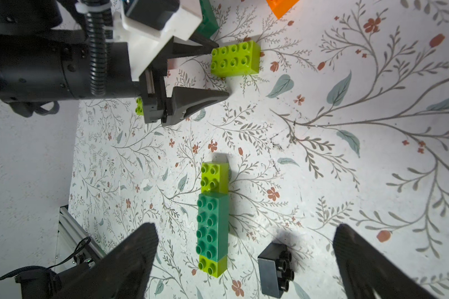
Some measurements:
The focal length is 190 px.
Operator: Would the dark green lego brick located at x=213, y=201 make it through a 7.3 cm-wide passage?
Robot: yes
